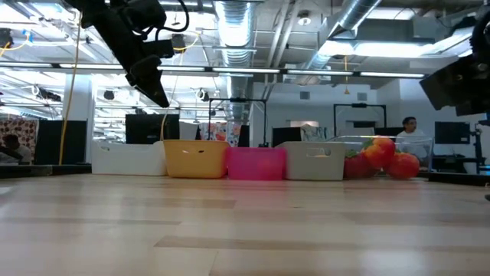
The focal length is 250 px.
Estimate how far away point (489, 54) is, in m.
0.17
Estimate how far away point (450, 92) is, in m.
0.20
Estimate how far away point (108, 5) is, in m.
0.52
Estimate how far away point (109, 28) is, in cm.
47.0
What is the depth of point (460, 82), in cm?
18.4
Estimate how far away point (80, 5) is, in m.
0.48
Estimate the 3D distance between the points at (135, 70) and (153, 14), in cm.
15.5
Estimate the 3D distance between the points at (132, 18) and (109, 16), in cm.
4.4
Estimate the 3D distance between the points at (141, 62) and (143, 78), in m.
0.05
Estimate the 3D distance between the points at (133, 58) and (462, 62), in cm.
49.8
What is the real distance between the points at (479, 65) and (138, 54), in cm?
50.6
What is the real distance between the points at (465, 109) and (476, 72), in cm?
11.6
